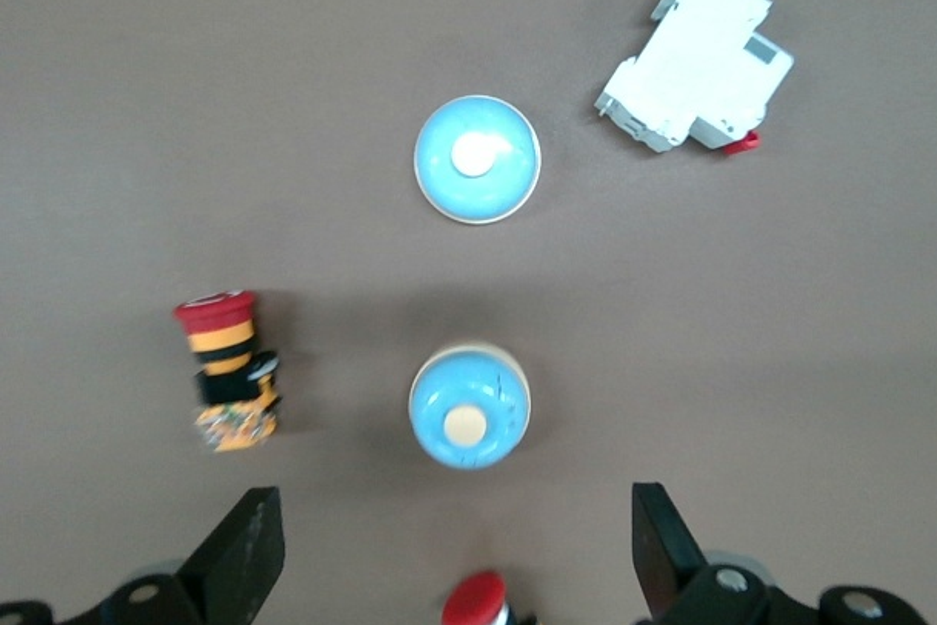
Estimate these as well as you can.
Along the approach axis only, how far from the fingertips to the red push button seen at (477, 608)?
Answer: About 13.1 centimetres.
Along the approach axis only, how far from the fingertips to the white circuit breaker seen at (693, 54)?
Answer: About 12.2 centimetres.
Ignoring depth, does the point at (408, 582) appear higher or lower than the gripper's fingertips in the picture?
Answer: Lower.
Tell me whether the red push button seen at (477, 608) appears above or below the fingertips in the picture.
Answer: Below.
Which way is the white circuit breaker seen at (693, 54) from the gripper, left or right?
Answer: Right.
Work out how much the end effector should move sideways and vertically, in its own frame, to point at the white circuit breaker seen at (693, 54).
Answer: Right: 10.2 centimetres; up: 14.9 centimetres.
